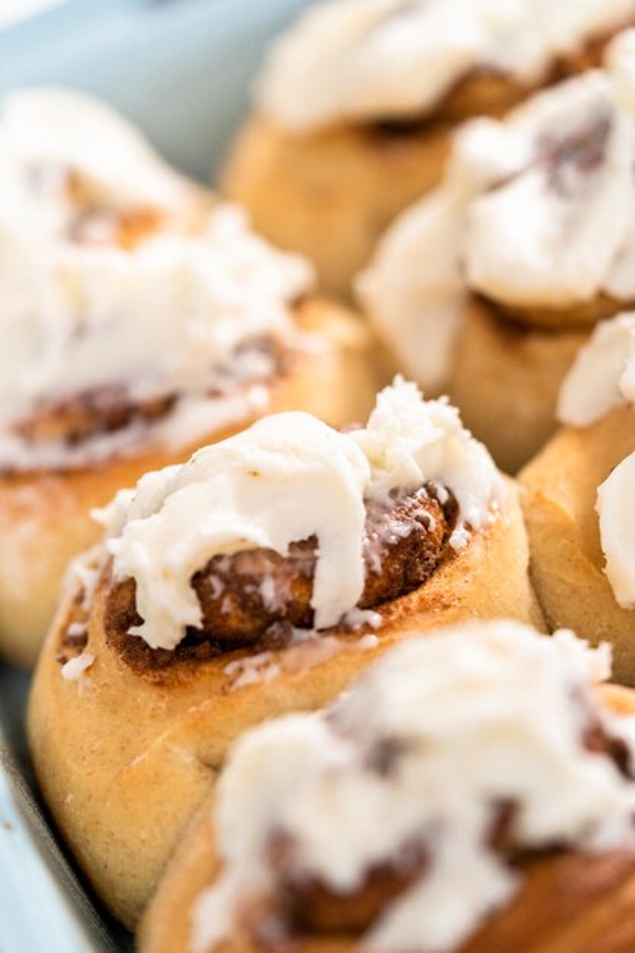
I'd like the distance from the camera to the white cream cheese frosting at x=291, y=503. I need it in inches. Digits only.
12.0

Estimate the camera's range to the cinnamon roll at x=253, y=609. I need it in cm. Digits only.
30.4

